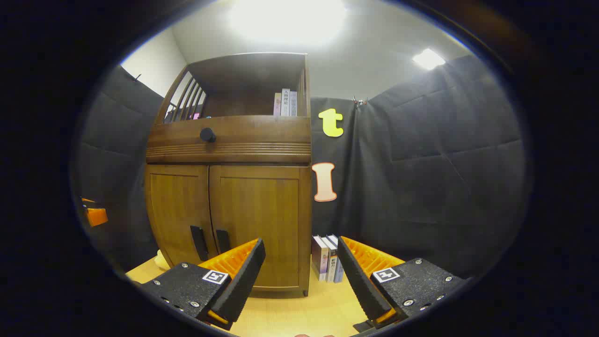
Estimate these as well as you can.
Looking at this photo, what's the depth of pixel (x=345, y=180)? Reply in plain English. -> 42.9 in.
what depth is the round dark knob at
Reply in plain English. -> About 12.7 in from the camera.
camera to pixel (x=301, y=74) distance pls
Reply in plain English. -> Pixel (x=301, y=74) sits about 21.3 in away.
